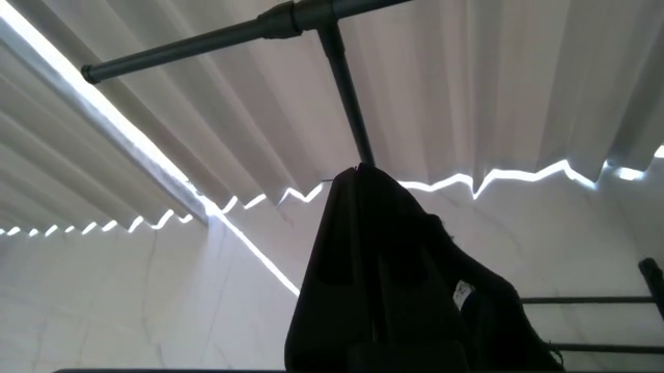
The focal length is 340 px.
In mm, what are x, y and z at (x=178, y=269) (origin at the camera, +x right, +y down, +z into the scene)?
(-725, 389, 1606)

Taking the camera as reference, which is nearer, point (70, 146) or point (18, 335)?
point (70, 146)

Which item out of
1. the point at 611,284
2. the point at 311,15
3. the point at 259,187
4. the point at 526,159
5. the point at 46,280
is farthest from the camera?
the point at 46,280

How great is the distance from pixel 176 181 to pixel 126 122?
0.36m

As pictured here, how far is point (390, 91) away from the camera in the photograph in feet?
3.65

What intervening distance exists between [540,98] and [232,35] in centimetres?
108.5

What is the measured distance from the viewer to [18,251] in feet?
6.66

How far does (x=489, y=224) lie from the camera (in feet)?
4.29

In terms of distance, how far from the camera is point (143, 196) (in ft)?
5.55

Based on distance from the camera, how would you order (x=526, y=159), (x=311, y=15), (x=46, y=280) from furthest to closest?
1. (x=46, y=280)
2. (x=526, y=159)
3. (x=311, y=15)

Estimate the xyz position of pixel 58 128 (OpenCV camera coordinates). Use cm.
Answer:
(-108.5, -24.1, 132.6)

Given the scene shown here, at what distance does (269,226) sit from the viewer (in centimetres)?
159.4

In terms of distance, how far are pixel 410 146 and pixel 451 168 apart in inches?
8.81

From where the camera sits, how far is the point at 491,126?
1.20 meters

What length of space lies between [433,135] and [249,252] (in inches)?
37.37

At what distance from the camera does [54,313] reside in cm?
169.0

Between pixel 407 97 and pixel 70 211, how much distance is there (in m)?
1.90

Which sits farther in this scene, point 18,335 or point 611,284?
point 18,335

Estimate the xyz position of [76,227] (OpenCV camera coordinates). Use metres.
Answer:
(-1.513, 0.229, 1.980)

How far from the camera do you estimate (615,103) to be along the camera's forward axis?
1050mm

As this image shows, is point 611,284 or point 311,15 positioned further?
point 611,284

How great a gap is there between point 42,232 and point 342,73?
98.38 inches

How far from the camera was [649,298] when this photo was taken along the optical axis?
3.320 feet
